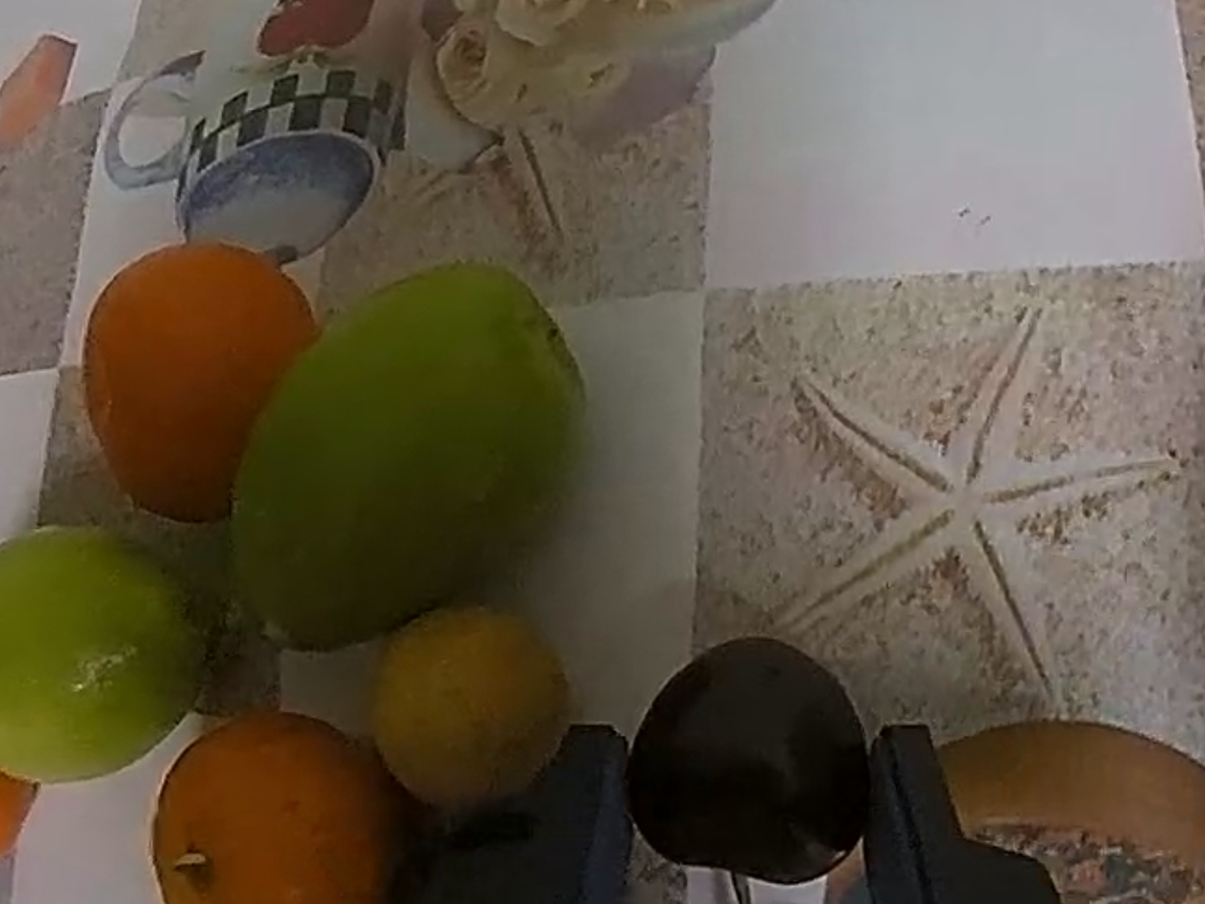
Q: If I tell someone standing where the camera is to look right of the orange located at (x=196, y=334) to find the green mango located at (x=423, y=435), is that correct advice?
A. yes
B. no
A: A
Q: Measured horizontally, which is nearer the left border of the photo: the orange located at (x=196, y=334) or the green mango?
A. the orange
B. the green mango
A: A
